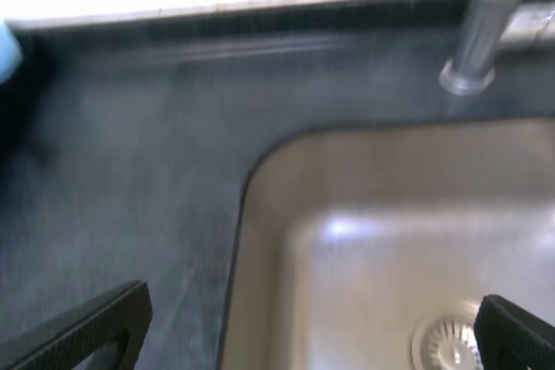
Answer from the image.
How far ahead along the tool axis is the drain at (x=449, y=344) from the TCP, in inches? Tell me briefly.
Around 7.0 inches to go.

on the wrist cam picture how far up or down is the drain at (x=449, y=344) from where the fingers aim
Give it in inches. Tell me briefly.
The drain at (x=449, y=344) is 9.9 inches down.

Exercise: find the lateral displacement from the fingertips to the drain at (x=449, y=344). Give it in inches. Tell me briefly.
5.8 inches right.

